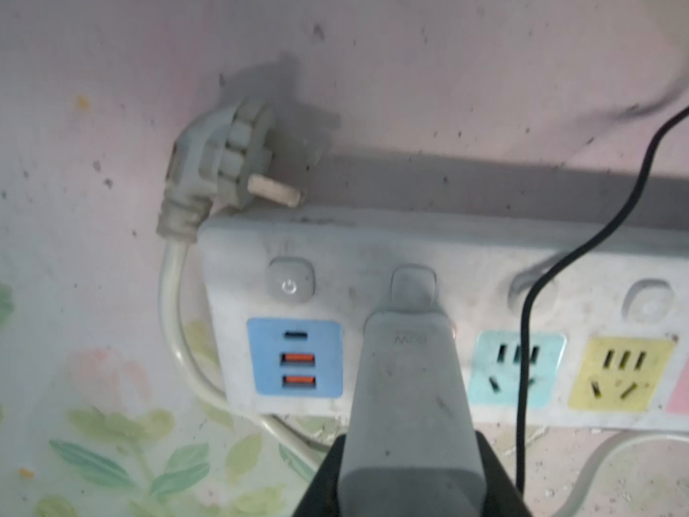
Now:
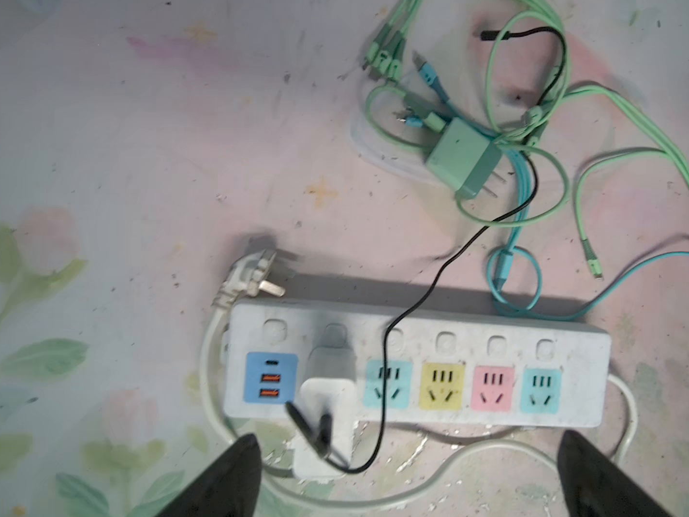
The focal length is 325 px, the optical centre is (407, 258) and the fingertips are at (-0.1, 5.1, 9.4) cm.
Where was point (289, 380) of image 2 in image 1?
[331, 364]
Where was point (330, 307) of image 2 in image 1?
[401, 231]
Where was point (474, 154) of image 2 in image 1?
out of view
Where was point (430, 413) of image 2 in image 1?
[586, 415]
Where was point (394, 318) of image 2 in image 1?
[553, 259]
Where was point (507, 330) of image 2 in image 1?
out of view
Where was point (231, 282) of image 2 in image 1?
[185, 179]
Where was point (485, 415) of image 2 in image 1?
out of view
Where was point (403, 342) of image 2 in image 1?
[554, 300]
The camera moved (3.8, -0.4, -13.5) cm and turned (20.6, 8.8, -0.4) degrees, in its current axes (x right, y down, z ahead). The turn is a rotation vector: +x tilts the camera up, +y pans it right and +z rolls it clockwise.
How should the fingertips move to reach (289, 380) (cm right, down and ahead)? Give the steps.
Same point in image 1: (331, 364)
Lens distortion: small
With the camera's turn undone = (331, 364) rotated by (-20.6, -8.8, 0.4) degrees = (250, 529)
Shift in y = 529 - 380 = 149 px
Pixels from centre = 529 - 258 = 271 px
Depth = (focal length · move down - pixels from centre · move ahead) / shift = (325 · (-0.4) - 271 · (-13.5)) / 149 = (-130 - (-3658.5)) / 149 = 3528.5 / 149 = 23.7 cm
Right of the camera ≈ -8.5 cm
Down from the camera ≈ 8.3 cm
Offset = (right, down, depth) - fingertips = (-8.5, 8.3, 23.7) - (-0.1, 5.1, 9.4) = (-8.4, 3.2, 14.3) cm
Between the fingers? no
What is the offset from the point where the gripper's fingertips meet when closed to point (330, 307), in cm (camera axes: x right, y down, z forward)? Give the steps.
Same point in image 1: (401, 231)
Lens distortion: small, but non-square pixels can throw off triangulation
Estimated depth ≈ 23.8 cm
Right of the camera ≈ -5.6 cm
Down from the camera ≈ 3.4 cm
Offset = (right, down, depth) - fingertips = (-5.6, 3.4, 23.8) - (-0.1, 5.1, 9.4) = (-5.5, -1.7, 14.4) cm
Between the fingers? no
